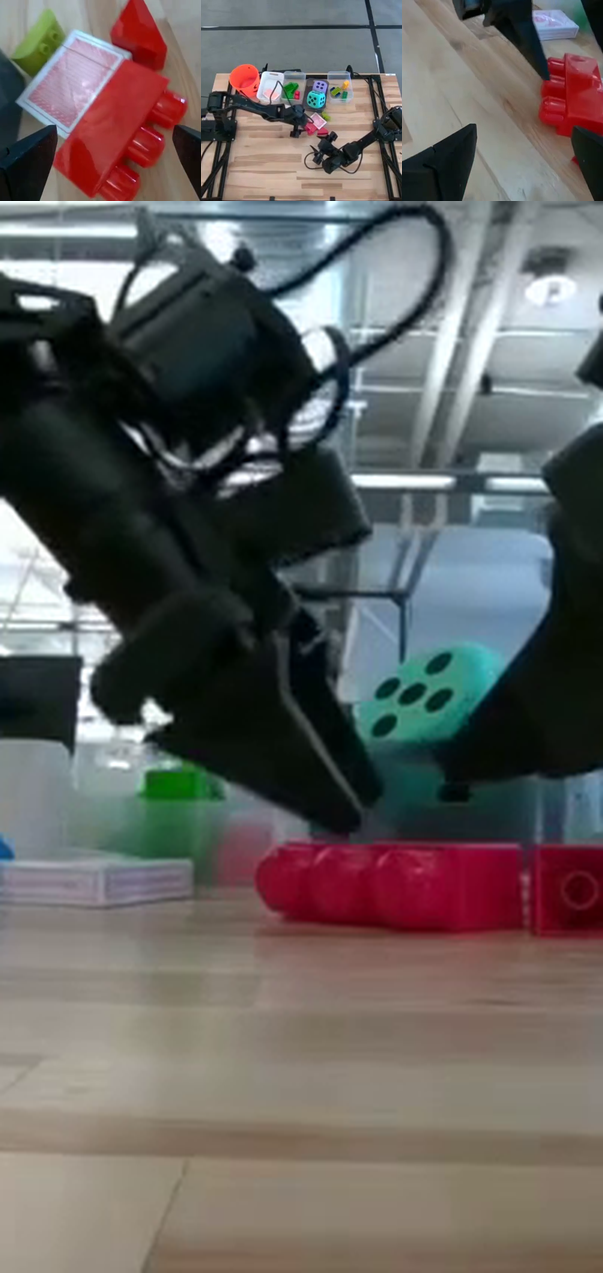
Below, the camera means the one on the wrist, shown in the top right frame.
Tool tip moves 9.3 cm along its heading. Still short of the brick at pixel [580, 95] afterwards?
Answer: no
Give the two-axis move, ignoring depth, that centers the gripper on the brick at pixel [580, 95]. (in cm)
Answer: 5.8 right, then 0.1 up
